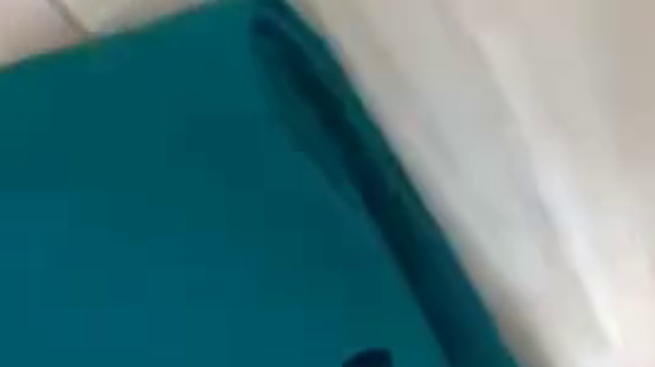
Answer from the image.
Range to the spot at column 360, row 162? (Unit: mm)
Around 120 millimetres.

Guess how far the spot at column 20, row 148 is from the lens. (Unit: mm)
About 125 millimetres.

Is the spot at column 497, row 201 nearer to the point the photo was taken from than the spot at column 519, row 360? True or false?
True

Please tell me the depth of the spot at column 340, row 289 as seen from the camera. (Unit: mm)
Close to 134 millimetres.

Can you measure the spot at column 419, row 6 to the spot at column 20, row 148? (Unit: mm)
62 millimetres

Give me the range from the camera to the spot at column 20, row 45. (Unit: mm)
119 millimetres.

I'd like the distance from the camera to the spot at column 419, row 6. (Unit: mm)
Somewhere near 107 millimetres.

